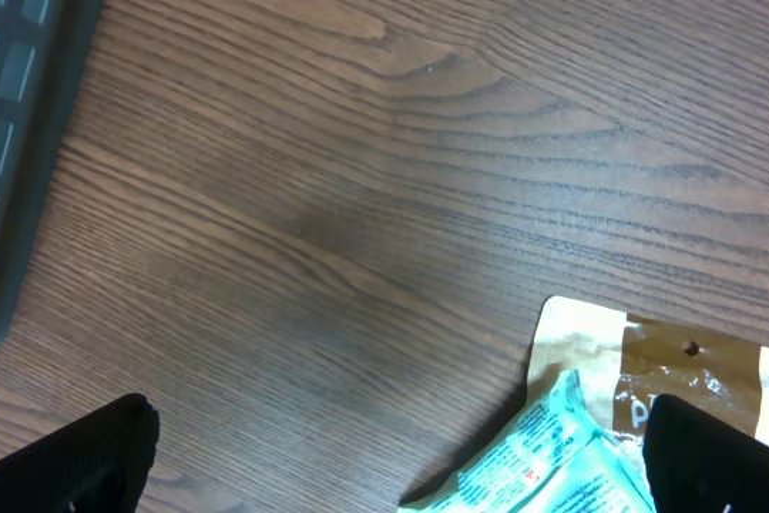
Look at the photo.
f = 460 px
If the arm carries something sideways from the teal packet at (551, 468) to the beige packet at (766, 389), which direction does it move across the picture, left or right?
Right
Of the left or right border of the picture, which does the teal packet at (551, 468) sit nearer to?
Right
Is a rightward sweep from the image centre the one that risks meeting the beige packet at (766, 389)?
Yes
